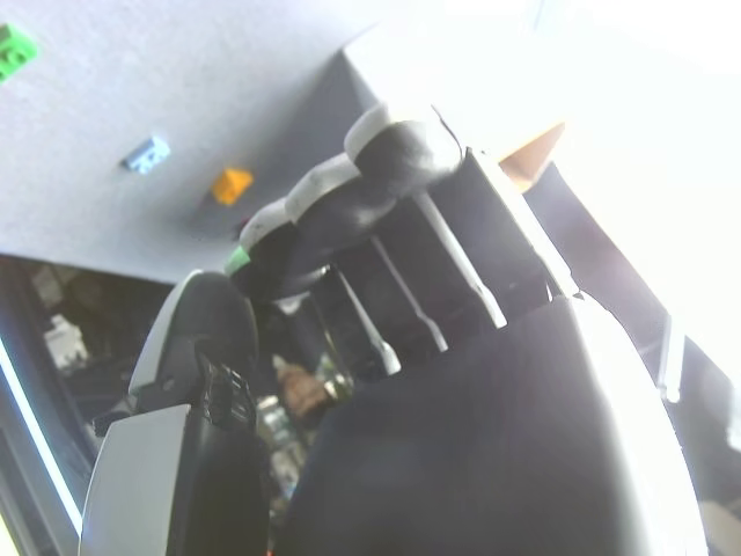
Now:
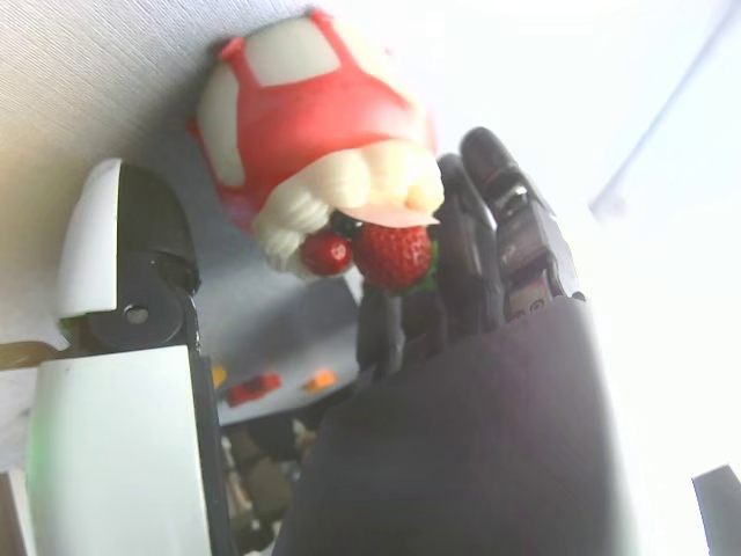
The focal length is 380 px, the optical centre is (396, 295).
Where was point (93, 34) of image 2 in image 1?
out of view
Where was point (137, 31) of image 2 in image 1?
out of view
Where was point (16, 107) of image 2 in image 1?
out of view
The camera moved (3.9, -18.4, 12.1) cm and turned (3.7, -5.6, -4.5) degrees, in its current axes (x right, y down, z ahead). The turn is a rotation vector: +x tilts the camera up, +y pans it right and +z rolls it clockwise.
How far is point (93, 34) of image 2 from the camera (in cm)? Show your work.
In image 1: out of view, so can't triangulate
Estimated depth: about 8.3 cm
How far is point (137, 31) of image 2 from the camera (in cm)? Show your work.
In image 1: out of view, so can't triangulate
Estimated depth: about 8.8 cm
